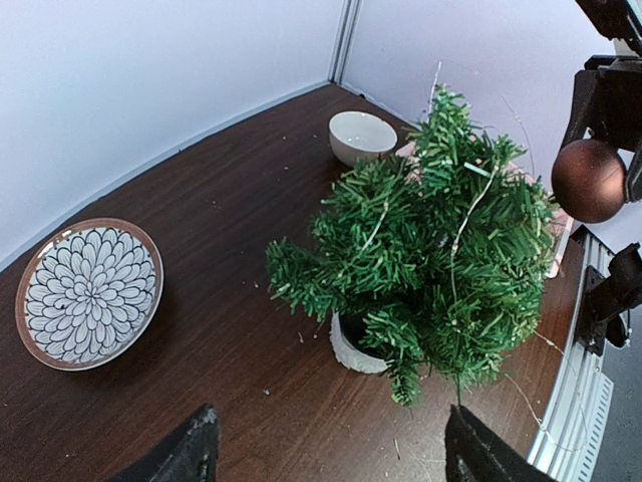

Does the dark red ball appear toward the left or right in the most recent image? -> Right
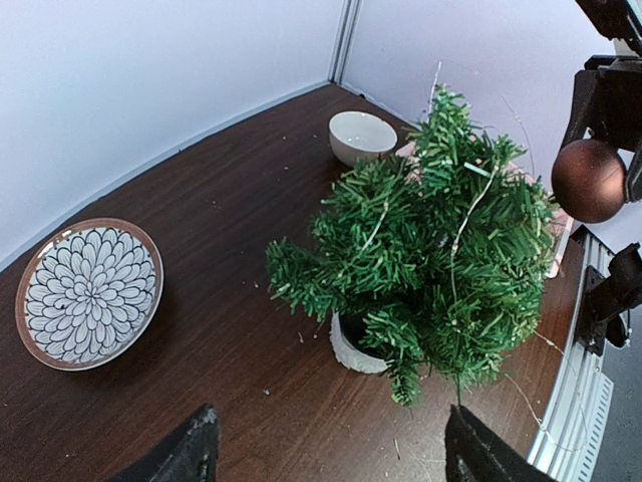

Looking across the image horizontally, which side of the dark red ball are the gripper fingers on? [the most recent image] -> Left
